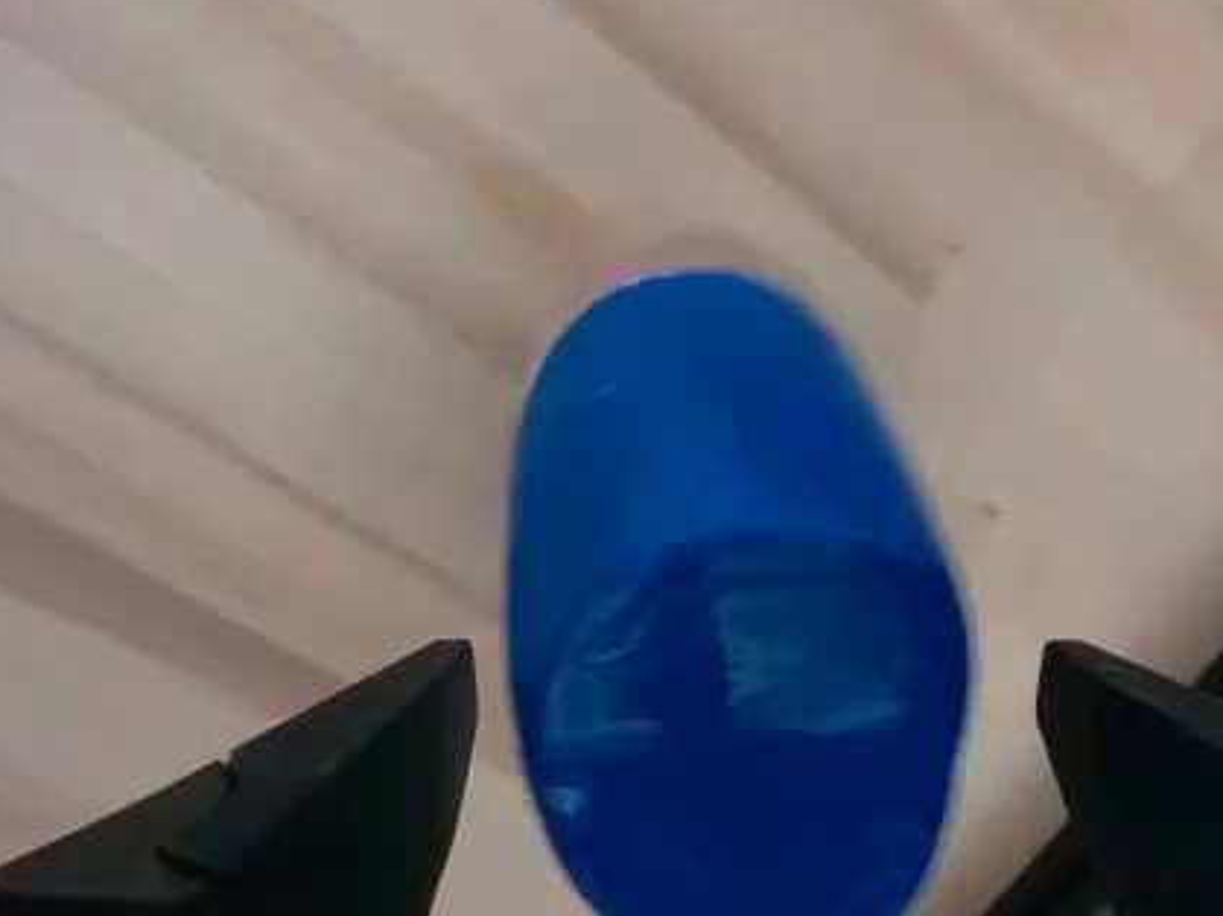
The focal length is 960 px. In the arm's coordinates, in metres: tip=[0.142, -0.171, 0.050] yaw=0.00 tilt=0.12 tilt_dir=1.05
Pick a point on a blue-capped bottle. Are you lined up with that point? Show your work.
Blue-capped bottle: at (737, 625)
Spot straight below the gripper: (772, 674)
Gap right in the picture ≈ -0.007 m
Gap up in the picture ≈ 0.016 m
Picture right, in the arm's axes = (cos(yaw), sin(yaw)) = (cos(0.00), sin(0.00)) = (1.000, 0.000)
Picture up, in the arm's axes = (-sin(yaw), cos(yaw)) = (0.000, 1.000)
Move = gap right * picture right + gap up * picture up = -0.007 * (1.000, 0.000) + 0.016 * (0.000, 1.000) = (-0.007, 0.016) m
Target = tip + move = (0.142, -0.171) + (-0.007, 0.016) = (0.135, -0.155) m
Distance to move = sqrt((-0.007)^2 + 0.016^2) = 0.017 m
Lined up (within 0.02 m)? 0.017 < 0.02, so yes
